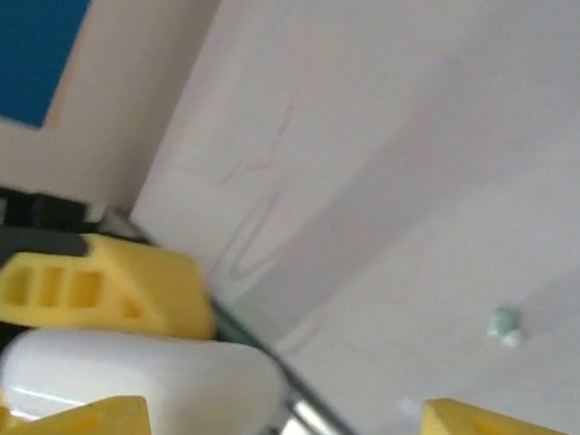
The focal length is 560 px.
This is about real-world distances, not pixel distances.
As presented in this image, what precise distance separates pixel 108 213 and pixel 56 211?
2.013 ft

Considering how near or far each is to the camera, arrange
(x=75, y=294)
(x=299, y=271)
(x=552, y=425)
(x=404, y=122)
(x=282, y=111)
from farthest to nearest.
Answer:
(x=282, y=111), (x=299, y=271), (x=404, y=122), (x=552, y=425), (x=75, y=294)

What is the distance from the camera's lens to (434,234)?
444 mm

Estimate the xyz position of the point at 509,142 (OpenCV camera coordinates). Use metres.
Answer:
(0.164, -0.056, 0.418)

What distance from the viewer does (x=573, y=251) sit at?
0.38m

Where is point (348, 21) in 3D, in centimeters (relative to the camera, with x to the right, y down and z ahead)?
(5.7, -19.2, 54.9)

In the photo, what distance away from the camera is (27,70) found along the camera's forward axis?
2.096 ft

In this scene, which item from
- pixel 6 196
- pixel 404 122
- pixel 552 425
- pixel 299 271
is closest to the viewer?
pixel 6 196

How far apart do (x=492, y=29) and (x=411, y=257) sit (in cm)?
19.2

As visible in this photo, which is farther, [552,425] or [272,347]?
[272,347]

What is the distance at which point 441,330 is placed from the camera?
0.42 meters

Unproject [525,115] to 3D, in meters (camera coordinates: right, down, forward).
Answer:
(0.174, -0.075, 0.415)

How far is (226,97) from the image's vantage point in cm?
65.4

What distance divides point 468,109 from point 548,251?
12.9 cm

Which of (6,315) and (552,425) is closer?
(6,315)

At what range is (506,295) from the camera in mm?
399

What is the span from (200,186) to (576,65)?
0.41 meters

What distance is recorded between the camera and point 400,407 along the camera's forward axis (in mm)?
436

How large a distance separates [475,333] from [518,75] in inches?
7.72

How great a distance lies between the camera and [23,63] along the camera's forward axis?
24.96 inches

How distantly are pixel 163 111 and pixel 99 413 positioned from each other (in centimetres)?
73.2

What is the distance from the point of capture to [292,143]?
22.36 inches

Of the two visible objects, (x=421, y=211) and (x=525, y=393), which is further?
(x=421, y=211)
